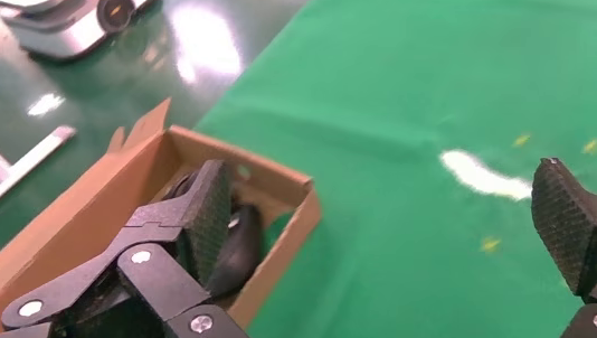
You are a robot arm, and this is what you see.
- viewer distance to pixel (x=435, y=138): 49 centimetres
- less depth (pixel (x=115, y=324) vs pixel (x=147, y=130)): Pixel (x=115, y=324)
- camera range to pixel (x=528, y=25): 56 centimetres
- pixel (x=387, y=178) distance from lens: 47 centimetres
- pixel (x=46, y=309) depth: 10 centimetres
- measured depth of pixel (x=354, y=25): 63 centimetres
